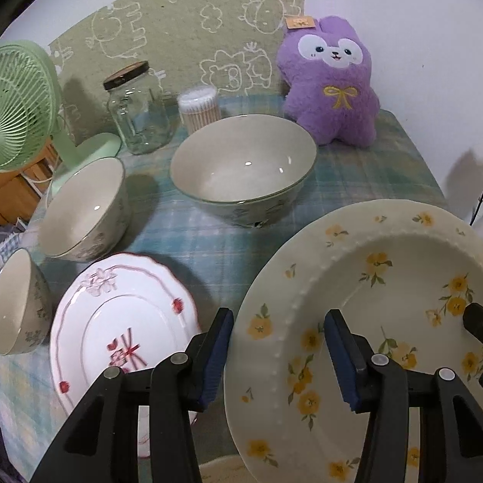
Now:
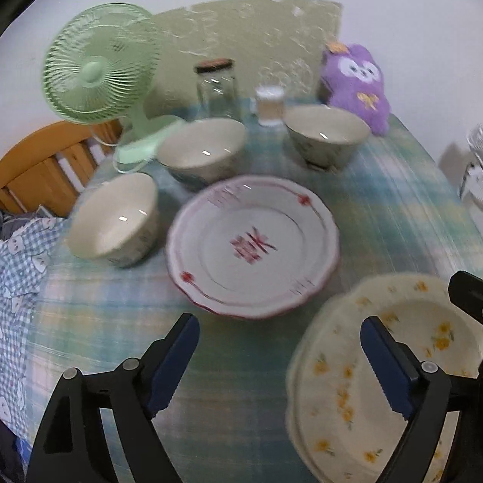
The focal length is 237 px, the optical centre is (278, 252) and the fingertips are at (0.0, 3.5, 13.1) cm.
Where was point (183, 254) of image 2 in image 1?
[61, 358]
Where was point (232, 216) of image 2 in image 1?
[109, 309]
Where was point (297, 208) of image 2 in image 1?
[171, 311]
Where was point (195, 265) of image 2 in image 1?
[72, 372]
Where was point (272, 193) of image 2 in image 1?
[147, 284]
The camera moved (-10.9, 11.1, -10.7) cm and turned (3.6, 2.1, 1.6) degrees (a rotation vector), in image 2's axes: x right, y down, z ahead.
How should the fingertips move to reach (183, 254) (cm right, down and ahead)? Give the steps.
Match in image 1: (61, 358)
Lens distortion: too large to triangulate
Estimated depth ≈ 22.8 cm
Right of the camera ≈ -9.8 cm
Down from the camera ≈ 0.2 cm
Offset = (right, down, depth) - fingertips = (-9.8, 0.2, 22.8) - (0.0, 3.5, 13.1) = (-9.8, -3.3, 9.7) cm
Is that point where the fingertips would close? no
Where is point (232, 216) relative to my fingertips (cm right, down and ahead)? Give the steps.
Match in image 1: (109, 309)
Lens distortion: too large to triangulate
Estimated depth ≈ 27.5 cm
Right of the camera ≈ -5.5 cm
Down from the camera ≈ -4.2 cm
Offset = (right, down, depth) - fingertips = (-5.5, -4.2, 27.5) - (0.0, 3.5, 13.1) = (-5.5, -7.7, 14.4) cm
Is that point where the fingertips would close? no
